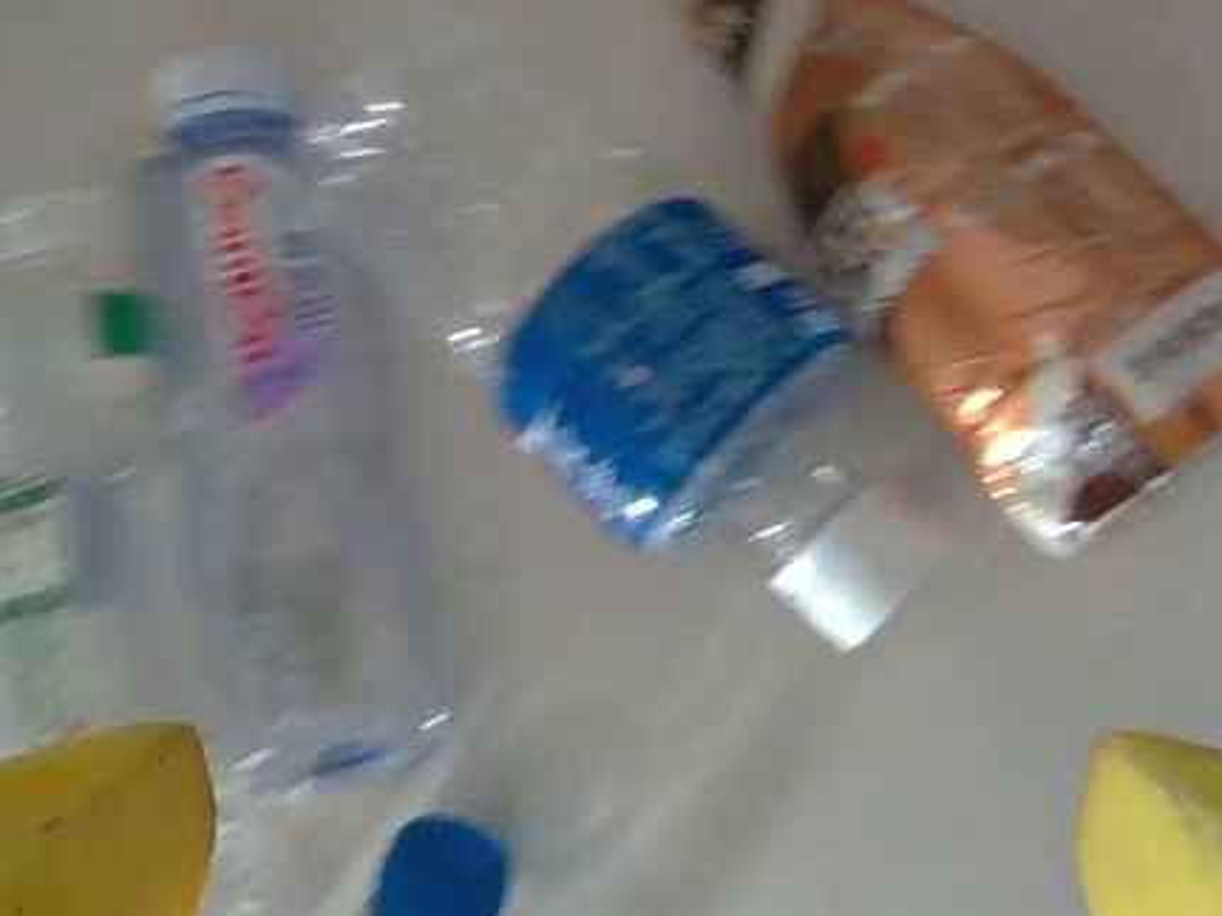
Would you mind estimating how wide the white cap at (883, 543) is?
2.0 cm
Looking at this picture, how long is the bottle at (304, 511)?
17.7 cm
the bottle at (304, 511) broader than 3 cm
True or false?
True
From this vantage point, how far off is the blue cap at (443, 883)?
24.9 cm
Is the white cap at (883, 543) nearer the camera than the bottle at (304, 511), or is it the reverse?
The white cap
